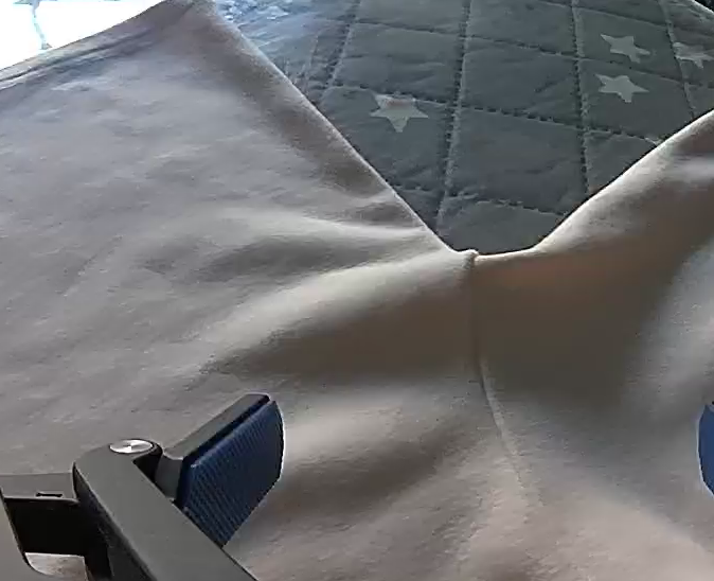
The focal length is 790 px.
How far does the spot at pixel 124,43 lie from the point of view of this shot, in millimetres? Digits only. 312
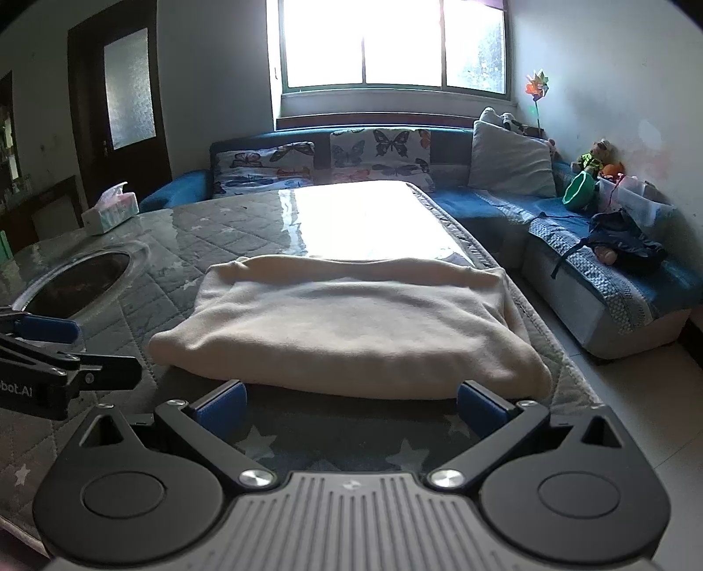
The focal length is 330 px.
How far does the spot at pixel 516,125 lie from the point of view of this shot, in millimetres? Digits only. 1804
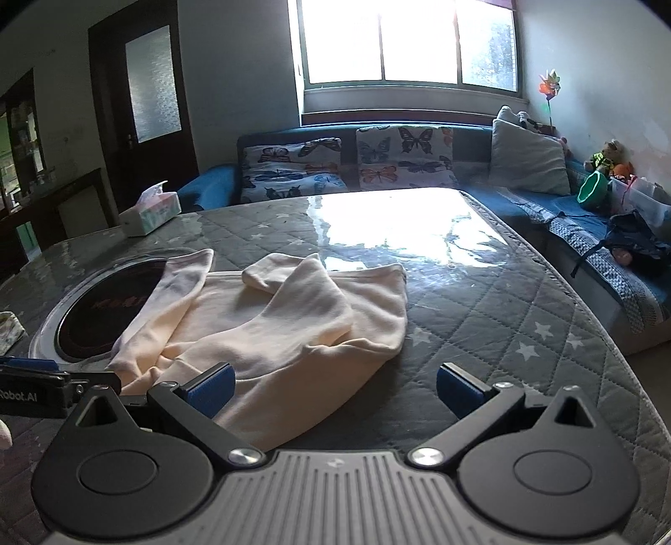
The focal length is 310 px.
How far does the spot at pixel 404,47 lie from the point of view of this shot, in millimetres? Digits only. 2050
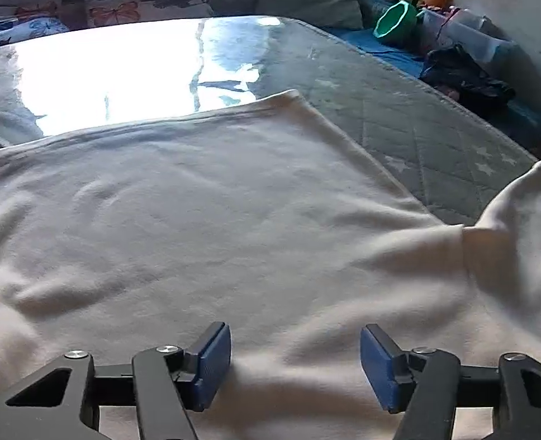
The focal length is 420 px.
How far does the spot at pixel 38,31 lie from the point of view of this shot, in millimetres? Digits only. 1279
